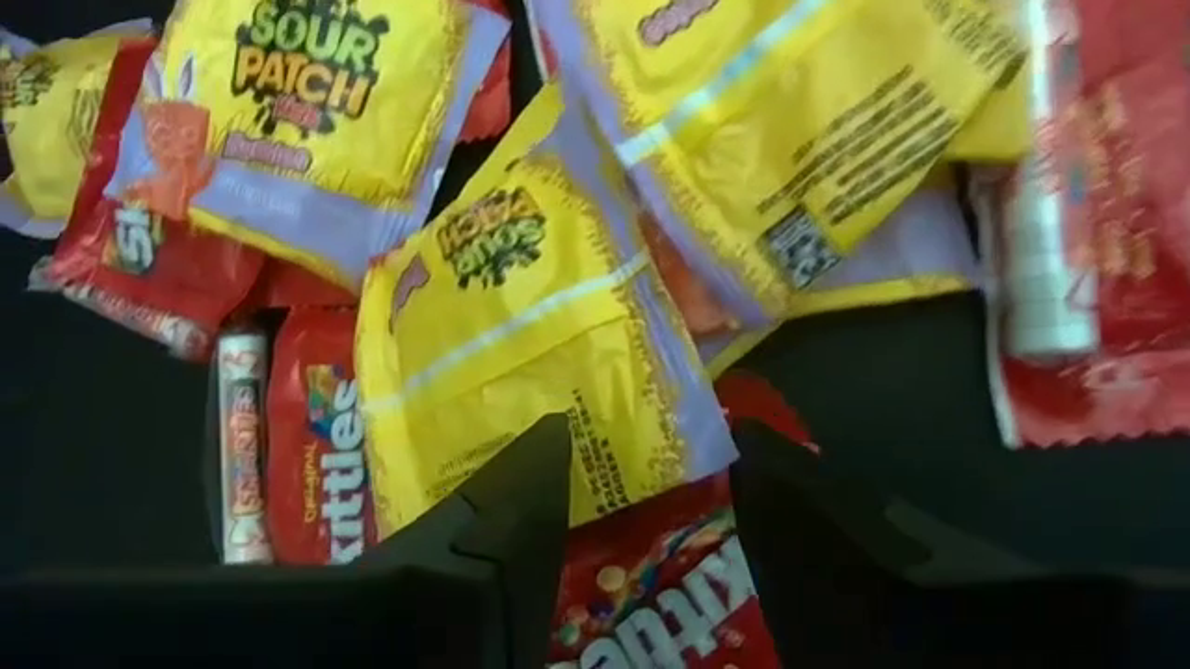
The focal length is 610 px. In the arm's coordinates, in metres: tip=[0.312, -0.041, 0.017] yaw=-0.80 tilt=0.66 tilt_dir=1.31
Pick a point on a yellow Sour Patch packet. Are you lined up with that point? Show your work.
Yellow Sour Patch packet: at (512, 354)
Where the gripper would land if lowered vertically: (659, 438)
Offset right in the picture ≈ -0.028 m
Offset up in the picture ≈ 0.016 m
Picture right, in the arm's axes = (cos(yaw), sin(yaw)) = (cos(-0.80), sin(-0.80)) = (0.697, -0.717)
Picture up, in the arm's axes = (-sin(yaw), cos(yaw)) = (0.717, 0.697)
Move = offset right × picture right + offset up × picture up = -0.028 × (0.697, -0.717) + 0.016 × (0.717, 0.697) = (-0.008, 0.031) m
New position = tip + move = (0.312, -0.041) + (-0.008, 0.031) = (0.304, -0.010) m
Distance to move = √((-0.008)² + 0.031²) = 0.032 m
Lined up (within 0.02 m)? 0.032 ≥ 0.02, so no
